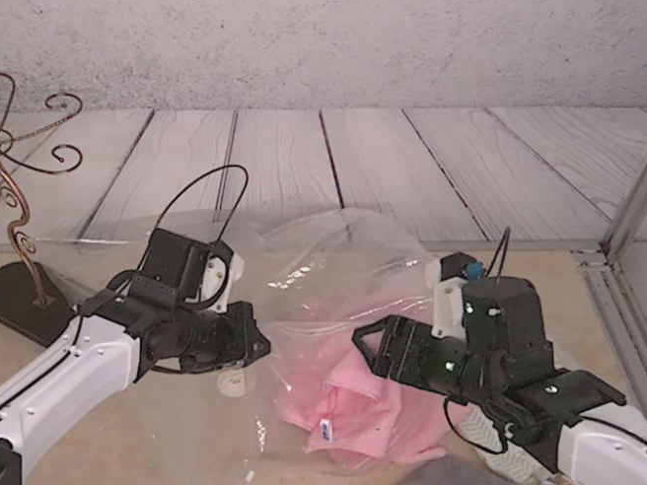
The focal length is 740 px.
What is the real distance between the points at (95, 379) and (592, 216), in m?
0.976
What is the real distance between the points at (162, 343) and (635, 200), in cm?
89.0
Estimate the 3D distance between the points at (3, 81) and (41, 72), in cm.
7.6
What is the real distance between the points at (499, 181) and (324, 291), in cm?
40.1
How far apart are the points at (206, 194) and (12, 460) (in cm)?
35.0
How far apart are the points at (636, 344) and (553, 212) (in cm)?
24.7
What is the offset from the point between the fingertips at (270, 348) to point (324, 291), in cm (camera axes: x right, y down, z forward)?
7.8, -7.0, 9.9
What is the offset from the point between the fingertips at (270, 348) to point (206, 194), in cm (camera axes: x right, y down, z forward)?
-7.3, -16.3, -15.0
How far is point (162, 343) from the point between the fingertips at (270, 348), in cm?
24.7
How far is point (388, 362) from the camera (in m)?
0.773
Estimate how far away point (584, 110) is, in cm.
108.7
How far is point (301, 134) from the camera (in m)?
1.112
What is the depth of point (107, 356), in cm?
61.8
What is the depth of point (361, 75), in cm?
104.6
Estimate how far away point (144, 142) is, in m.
1.127
